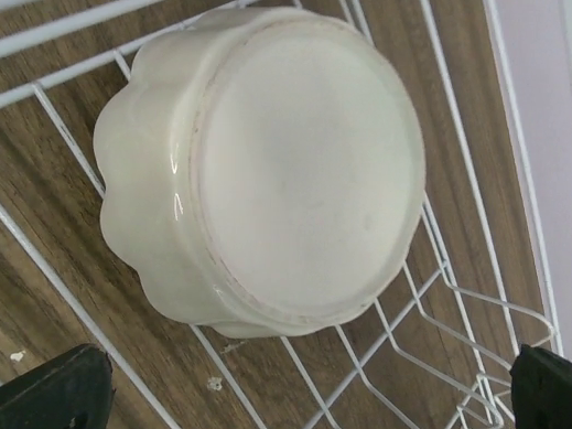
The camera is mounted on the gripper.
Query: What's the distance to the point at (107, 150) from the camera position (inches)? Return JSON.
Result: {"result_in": 5.7}
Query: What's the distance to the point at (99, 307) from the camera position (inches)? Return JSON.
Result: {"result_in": 6.8}
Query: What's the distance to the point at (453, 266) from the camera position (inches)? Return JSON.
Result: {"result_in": 13.2}
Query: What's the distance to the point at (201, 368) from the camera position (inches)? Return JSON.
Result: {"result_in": 8.0}
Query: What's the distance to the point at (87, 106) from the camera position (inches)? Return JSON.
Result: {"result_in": 6.5}
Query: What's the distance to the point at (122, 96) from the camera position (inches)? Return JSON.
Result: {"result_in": 5.8}
